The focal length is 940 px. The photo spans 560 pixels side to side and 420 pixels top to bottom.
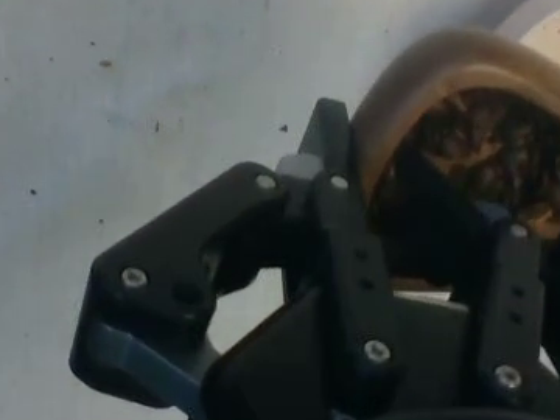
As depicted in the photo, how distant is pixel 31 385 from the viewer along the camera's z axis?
0.502 metres

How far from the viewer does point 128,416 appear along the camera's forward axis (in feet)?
1.714

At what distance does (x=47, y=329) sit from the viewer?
1.579ft

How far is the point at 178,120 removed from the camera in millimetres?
424

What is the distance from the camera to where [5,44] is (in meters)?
0.396

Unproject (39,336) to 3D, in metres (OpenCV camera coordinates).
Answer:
(-0.125, 0.066, 0.483)

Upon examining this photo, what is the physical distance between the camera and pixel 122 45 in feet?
1.319

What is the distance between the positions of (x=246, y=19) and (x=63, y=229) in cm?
13.4

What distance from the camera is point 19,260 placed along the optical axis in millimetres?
456

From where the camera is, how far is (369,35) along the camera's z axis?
16.26 inches

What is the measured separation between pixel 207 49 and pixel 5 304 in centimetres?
16.9

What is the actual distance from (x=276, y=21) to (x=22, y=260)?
0.554 feet

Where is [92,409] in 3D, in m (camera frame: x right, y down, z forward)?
(-0.105, 0.111, 0.517)

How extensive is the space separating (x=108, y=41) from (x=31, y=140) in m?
0.059

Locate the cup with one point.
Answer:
(465, 75)
